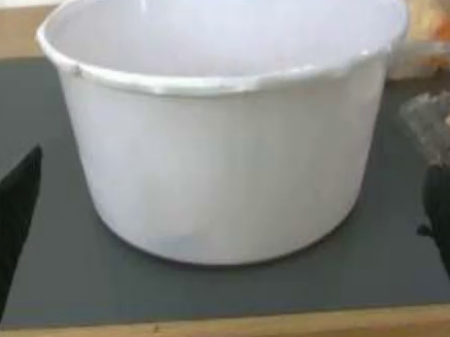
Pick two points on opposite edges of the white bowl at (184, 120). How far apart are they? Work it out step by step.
True span ≈ 16.9 cm
Opposite edges: (75, 132), (379, 99)
Span in the image = √((379 - 75)² + (132 - 99)²) = 306 px
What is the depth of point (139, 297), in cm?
27.7
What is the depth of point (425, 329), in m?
0.252
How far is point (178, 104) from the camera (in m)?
0.241
